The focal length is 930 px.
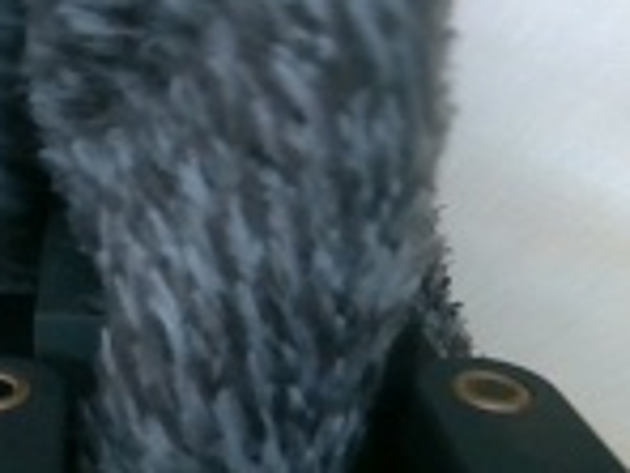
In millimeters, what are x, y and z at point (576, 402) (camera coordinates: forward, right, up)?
(147, 37, -24)

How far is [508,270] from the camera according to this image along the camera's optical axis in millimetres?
149

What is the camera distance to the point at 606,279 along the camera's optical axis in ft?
0.496

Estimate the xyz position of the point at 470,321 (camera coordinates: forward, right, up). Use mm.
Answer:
(147, 22, -12)

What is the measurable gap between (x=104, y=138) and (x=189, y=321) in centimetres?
1.6

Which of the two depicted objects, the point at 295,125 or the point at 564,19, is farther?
the point at 564,19

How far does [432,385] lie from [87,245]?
3.0cm

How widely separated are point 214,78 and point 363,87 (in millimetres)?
11

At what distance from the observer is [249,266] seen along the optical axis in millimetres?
70

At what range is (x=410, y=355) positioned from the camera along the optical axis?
0.270 ft

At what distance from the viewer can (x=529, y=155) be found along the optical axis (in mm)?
153

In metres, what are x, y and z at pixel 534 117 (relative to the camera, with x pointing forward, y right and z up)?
(0.154, 0.033, 0.019)

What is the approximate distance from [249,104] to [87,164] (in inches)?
0.56

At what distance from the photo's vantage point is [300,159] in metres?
0.069

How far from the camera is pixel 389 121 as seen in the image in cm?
7.0

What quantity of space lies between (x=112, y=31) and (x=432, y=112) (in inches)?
0.98

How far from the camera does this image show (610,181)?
0.154 m

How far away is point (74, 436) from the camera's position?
72 millimetres

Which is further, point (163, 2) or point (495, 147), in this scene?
point (495, 147)

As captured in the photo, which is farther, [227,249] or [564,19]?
[564,19]

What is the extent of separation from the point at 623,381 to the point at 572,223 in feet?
0.078
